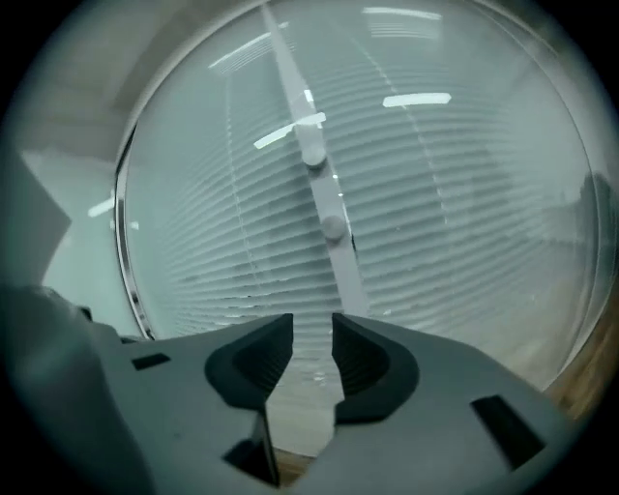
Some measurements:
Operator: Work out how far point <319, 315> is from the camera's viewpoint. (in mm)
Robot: 266 millimetres
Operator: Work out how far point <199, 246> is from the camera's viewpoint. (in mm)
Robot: 336 millimetres
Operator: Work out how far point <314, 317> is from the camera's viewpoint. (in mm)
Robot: 269 millimetres
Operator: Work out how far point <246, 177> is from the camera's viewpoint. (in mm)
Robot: 278 millimetres
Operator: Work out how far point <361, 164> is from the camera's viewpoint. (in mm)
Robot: 209 millimetres
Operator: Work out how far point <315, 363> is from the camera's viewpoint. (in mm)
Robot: 284 millimetres
